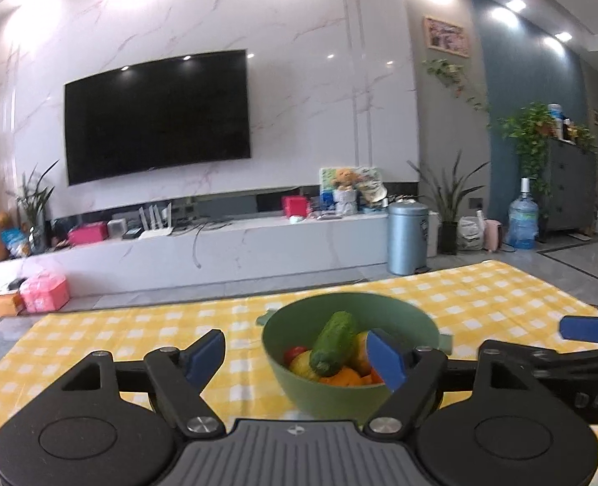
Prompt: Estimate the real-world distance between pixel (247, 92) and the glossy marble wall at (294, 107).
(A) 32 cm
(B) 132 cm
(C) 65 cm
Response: A

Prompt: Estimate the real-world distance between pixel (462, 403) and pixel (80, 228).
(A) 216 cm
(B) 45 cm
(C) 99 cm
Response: A

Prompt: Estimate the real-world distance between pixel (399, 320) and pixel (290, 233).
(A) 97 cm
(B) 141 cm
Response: B

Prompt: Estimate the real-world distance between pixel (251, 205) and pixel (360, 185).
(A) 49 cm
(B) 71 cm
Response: B

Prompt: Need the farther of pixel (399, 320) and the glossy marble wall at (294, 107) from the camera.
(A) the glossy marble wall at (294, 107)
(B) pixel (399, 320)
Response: A

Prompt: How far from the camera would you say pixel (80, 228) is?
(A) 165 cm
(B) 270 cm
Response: A

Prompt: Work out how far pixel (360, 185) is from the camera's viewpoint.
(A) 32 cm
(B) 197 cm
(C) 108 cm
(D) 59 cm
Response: B

